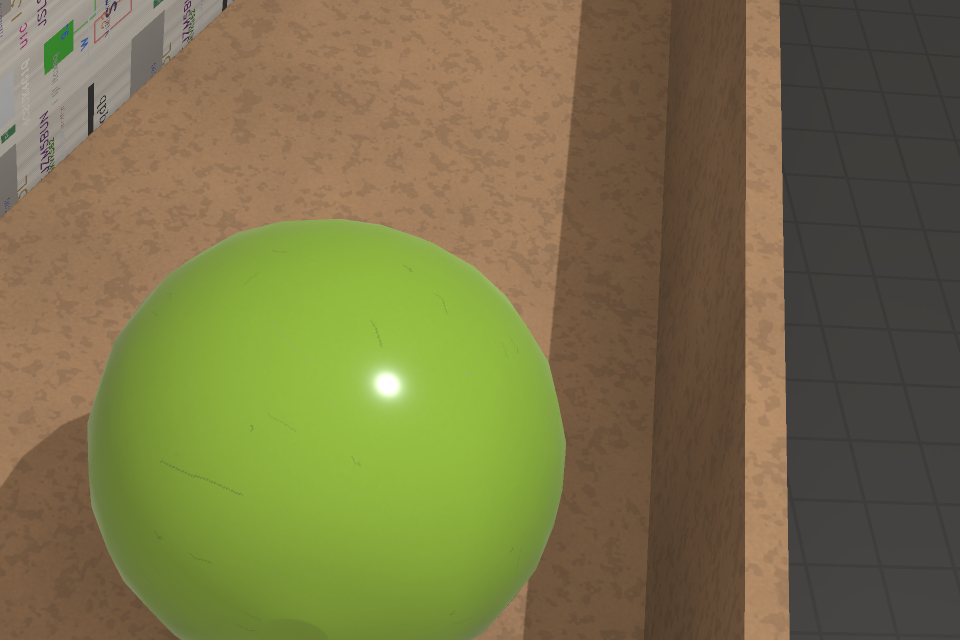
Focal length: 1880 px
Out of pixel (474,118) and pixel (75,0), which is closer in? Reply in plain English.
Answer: Of pixel (474,118) and pixel (75,0), nearest the camera position is pixel (75,0).
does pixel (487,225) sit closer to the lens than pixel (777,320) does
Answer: Nope.
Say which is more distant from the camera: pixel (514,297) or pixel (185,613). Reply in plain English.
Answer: Comparing pixel (185,613) and pixel (514,297), the more distant object is pixel (514,297).
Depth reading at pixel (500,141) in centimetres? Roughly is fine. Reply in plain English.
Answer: The photo places pixel (500,141) at a depth of 44 cm.
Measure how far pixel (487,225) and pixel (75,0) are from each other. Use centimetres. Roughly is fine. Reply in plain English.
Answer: A straight line from pixel (487,225) to pixel (75,0) would be 10 cm long.
